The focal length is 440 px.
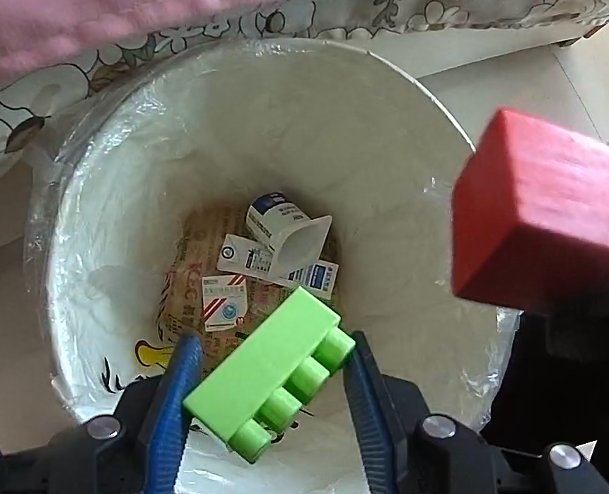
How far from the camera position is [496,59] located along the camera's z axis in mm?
632

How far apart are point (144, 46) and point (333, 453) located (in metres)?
0.245

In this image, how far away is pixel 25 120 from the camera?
162 millimetres

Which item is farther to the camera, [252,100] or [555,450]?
[252,100]

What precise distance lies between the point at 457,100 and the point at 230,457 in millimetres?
571

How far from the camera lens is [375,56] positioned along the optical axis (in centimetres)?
22.6

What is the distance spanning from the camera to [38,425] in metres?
0.409

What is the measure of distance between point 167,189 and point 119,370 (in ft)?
0.438

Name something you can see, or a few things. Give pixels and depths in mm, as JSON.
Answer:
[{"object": "white lined trash bin", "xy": [102, 165], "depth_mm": 196}, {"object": "green studded brick", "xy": [267, 371], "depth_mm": 100}]

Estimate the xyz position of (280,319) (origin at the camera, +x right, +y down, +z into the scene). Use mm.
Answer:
(-6, 18, 107)

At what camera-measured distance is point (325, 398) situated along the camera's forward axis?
314 millimetres

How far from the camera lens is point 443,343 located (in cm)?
24.0

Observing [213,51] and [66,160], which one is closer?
[66,160]

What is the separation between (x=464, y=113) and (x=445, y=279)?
0.438 m

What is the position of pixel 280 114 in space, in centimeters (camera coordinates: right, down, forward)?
(-1.6, -9.1, 28.8)

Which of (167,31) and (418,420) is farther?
(167,31)

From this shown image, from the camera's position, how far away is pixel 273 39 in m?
0.215

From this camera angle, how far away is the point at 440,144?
24.2 cm
